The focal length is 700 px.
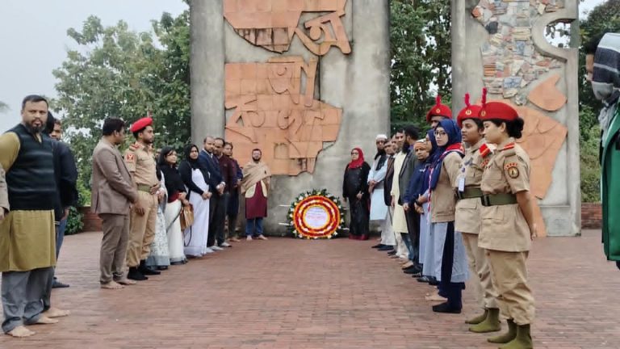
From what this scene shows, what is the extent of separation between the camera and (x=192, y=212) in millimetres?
11008

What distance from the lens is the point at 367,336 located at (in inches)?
208

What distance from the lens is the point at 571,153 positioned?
14.3 meters

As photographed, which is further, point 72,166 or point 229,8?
point 229,8

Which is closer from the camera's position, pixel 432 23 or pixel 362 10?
pixel 362 10

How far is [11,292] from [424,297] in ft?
12.8

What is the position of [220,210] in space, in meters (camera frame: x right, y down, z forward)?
(-1.57, 0.63, 12.25)

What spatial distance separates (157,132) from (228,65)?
33.1 feet

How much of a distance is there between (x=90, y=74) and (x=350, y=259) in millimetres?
34417

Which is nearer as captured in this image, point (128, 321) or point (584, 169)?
point (128, 321)

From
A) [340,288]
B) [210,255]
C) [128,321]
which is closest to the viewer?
[128,321]

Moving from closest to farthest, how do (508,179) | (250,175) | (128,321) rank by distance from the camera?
(508,179), (128,321), (250,175)

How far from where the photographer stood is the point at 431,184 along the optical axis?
6457 millimetres

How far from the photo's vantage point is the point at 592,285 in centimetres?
783

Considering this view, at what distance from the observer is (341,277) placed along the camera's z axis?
865 centimetres

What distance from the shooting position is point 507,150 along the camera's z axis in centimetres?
488

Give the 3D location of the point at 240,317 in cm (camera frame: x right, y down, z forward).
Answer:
(-60, 125, 610)

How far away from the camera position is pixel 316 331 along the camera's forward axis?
5.47 metres

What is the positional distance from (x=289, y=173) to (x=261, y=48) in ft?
9.07

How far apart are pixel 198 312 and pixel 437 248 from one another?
7.39 feet

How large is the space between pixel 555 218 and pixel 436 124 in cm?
836

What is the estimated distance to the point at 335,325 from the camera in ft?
18.7

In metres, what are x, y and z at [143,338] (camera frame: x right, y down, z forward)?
(-1.27, 1.25, 5.29)
